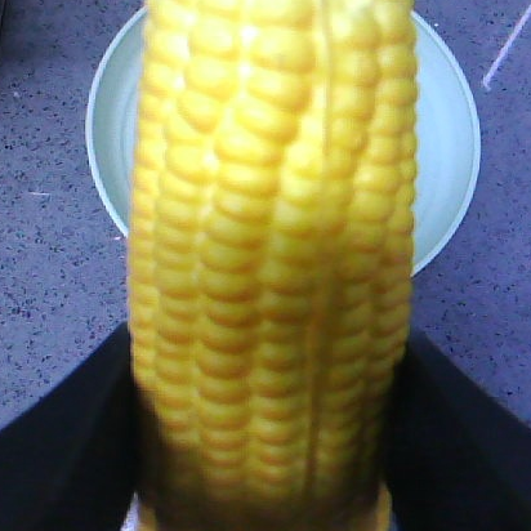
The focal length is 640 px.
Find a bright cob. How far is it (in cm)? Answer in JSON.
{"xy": [272, 224], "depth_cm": 8.3}
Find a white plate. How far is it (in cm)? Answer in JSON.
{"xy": [446, 112], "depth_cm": 34.1}
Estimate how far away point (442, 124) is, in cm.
34.1
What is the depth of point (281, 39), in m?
0.079
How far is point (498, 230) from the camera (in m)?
0.336
